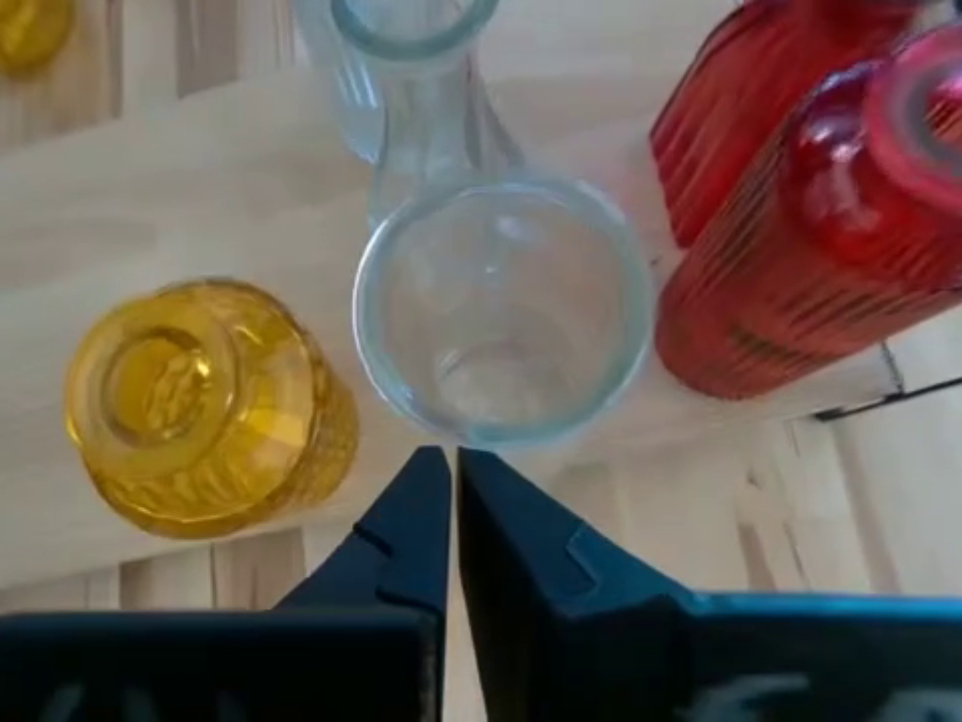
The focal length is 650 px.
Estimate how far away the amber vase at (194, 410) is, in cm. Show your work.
Physical span ≈ 6.5 cm
Edge pixels: (81, 456), (323, 360)
Span in pixels = sqrt((323 - 81)^2 + (456 - 360)^2) = 260 px
Distance = focal length * physical span / span in pixels = 650 * 6.5 / 260 = 16.2 cm
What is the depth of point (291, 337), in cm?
17.2
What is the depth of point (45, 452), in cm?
26.8
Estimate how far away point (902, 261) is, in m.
0.117
